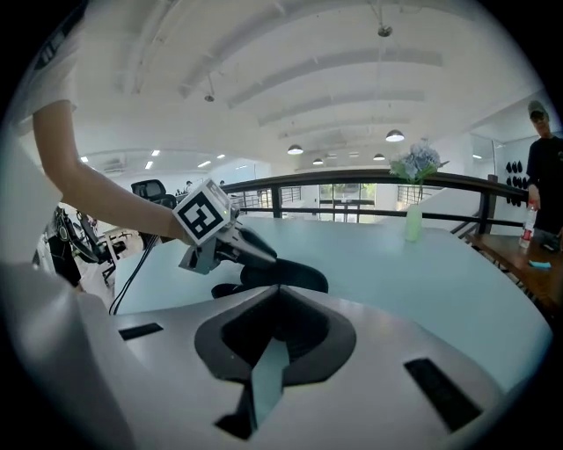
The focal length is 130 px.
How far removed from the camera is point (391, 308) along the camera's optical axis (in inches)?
5.76

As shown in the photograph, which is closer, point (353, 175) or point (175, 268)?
point (175, 268)

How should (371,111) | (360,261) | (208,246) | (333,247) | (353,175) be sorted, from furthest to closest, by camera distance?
1. (371,111)
2. (353,175)
3. (333,247)
4. (360,261)
5. (208,246)

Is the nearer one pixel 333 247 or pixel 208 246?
pixel 208 246

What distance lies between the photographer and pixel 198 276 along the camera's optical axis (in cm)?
27.4

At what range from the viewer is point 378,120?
3.09 m

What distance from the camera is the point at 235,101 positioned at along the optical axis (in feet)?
8.93

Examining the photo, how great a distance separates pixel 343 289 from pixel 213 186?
0.28 meters

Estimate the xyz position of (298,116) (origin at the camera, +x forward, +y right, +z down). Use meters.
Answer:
(3.585, 0.540, -3.374)

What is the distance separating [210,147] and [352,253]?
4.53m

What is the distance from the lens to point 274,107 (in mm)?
3231

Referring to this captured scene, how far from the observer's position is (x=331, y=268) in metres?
0.28

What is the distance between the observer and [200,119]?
2656 mm

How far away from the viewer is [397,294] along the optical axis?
169 mm

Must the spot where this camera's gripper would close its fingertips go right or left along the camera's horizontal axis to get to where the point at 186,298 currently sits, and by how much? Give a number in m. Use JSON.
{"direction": "left", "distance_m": 0.175}

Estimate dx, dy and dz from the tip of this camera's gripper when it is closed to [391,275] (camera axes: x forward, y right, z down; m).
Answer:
(0.112, 0.234, 0.059)

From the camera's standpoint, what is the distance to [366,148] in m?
4.42

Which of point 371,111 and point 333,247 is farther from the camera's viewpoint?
point 371,111

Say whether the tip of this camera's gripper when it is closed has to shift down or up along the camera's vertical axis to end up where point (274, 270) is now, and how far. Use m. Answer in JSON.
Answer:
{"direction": "down", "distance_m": 0.042}

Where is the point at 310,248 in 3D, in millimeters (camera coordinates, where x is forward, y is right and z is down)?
(392, 86, 81)

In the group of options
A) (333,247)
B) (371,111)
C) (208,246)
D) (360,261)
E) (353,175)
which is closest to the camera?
(208,246)

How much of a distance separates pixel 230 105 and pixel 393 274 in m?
4.55

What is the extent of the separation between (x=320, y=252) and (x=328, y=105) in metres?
4.41

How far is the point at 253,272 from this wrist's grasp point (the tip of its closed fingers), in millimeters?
172

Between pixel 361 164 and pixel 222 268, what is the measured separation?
6464mm

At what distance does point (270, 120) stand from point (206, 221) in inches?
194.03

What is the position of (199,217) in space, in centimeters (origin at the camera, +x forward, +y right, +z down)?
(16.3, -11.1, -0.5)
